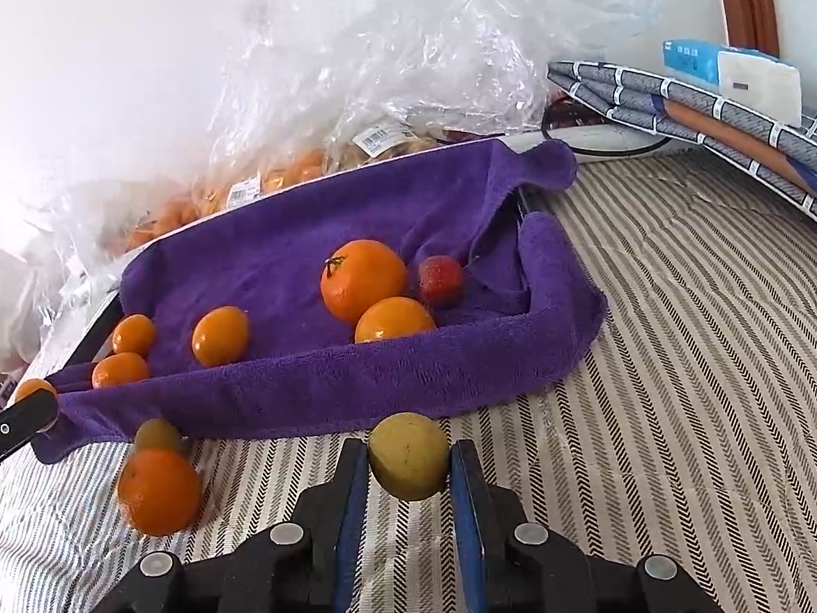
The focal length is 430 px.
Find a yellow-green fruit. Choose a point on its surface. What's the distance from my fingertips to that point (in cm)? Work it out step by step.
Where the fingertips would meet: pixel (411, 461), depth ≈ 12.9 cm
Yellow-green fruit: pixel (409, 468), depth ≈ 11.2 cm
Forward = object depth − fingertip depth = 11.2 − 12.9 = -1.7 cm
Right of the fingertips ≈ -0.1 cm
Down from the fingertips ≈ -0.3 cm
Distance = √(forward² + right² + down²) = √((-1.7)² + (-0.1)² + (-0.3)²) = 1.7 cm
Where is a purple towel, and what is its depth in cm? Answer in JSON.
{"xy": [275, 259], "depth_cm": 31.1}
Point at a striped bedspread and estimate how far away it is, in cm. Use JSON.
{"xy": [714, 392], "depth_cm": 13.6}
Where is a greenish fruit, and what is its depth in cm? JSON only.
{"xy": [158, 435], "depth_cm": 18.4}
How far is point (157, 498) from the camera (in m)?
0.15
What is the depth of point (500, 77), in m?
0.29
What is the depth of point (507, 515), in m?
0.09
